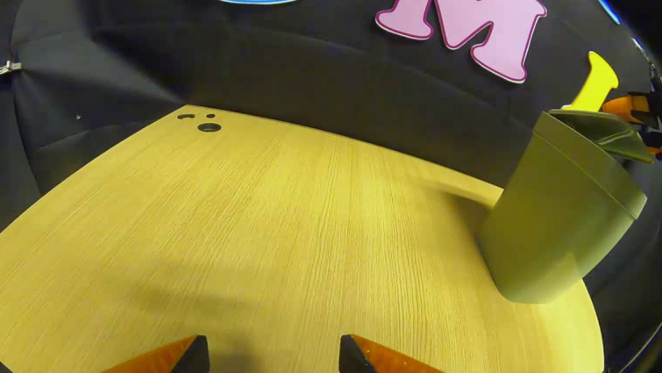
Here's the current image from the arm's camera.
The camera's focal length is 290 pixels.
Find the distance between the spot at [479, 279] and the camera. about 38.5 centimeters
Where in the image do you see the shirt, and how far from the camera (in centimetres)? This photo doesn't show any shirt.
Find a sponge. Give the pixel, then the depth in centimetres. This image doesn't seem to have a sponge in it.
